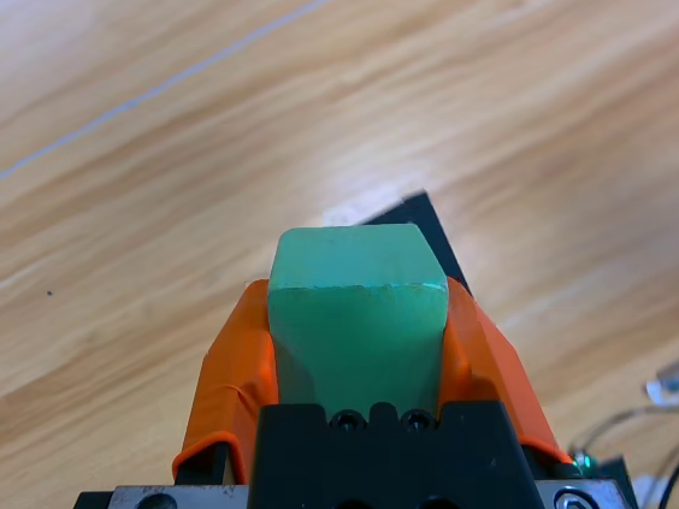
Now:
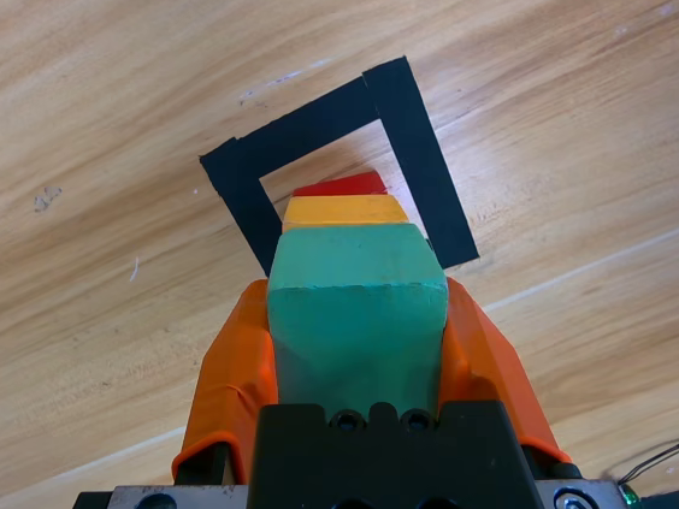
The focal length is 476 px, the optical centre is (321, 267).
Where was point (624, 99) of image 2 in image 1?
[546, 207]
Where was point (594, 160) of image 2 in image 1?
[535, 241]
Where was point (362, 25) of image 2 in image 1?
[402, 175]
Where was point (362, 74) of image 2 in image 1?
[402, 200]
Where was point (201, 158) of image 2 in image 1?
hidden
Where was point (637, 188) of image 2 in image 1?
[561, 255]
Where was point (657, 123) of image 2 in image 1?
[567, 219]
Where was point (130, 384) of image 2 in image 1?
hidden
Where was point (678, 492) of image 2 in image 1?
[621, 457]
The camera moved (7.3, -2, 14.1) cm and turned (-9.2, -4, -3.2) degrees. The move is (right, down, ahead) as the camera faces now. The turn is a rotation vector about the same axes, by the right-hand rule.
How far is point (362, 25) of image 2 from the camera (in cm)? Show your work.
In image 1: (402, 175)
Lens distortion: small
With the camera's turn undone = (402, 175) rotated by (9.2, 4, 3.2) degrees = (449, 96)
Shift in x = 449 - 362 = 87 px
Pixels from centre = 449 - 321 = 128 px
Depth = (focal length * move right - pixels from centre * move ahead) / shift = (476 * 7.3 - 128 * 14.1) / 87 = (3474.8 - 1804.8) / 87 = 1670 / 87 = 19.2 cm
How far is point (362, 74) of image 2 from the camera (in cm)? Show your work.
In image 1: (402, 200)
Lens distortion: small
With the camera's turn undone = (402, 200) rotated by (9.2, 4, 3.2) degrees = (446, 124)
Shift in x = 446 - 362 = 84 px
Pixels from centre = 446 - 321 = 125 px
Depth = (focal length * move right - pixels from centre * move ahead) / shift = (476 * 7.3 - 125 * 14.1) / 84 = (3474.8 - 1762.5) / 84 = 1712.3 / 84 = 20.4 cm
